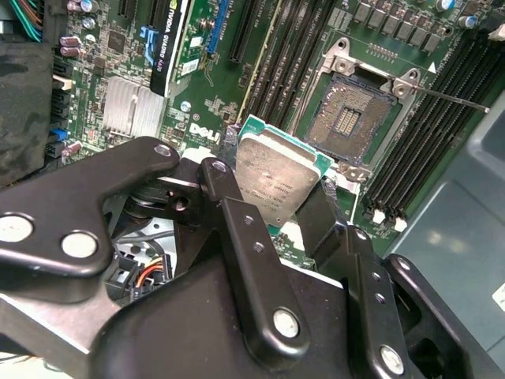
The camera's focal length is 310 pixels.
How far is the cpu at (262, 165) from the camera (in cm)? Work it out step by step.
Physical size ≈ 4.3 cm
Edges: (237, 146), (305, 199)
Apparent size = √((305 − 237)² + (199 − 146)²) = 86 px
Distance = focal length × physical size ÷ apparent size = 310 × 4.3 ÷ 86 = 15.5 cm
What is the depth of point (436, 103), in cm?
22.9
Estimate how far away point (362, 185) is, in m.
0.263
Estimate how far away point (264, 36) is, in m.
0.219
